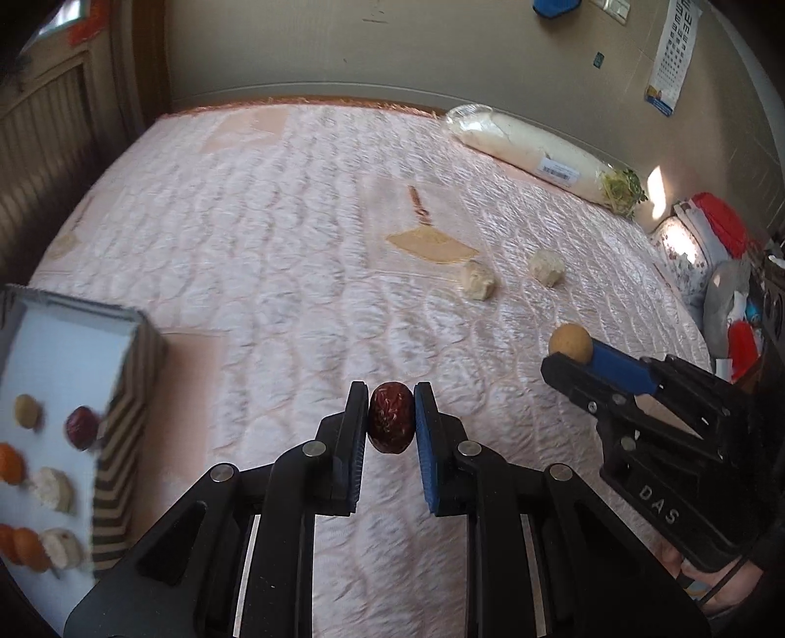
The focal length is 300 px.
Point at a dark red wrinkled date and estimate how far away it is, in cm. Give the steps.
Position in the image: (391, 417)
Endpoints: (390, 453), (393, 381)
Span in pixels = √((393 - 390)² + (453 - 381)²) = 72 px
True span ≈ 2.8 cm
Distance from the camera = focal length × true span / span in pixels = 300 × 2.8 / 72 = 11.7 cm
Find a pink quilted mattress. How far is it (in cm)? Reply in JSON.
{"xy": [275, 235], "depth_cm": 21.5}
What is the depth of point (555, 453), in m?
0.159
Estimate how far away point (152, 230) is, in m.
0.199
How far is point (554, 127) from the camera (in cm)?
61.6
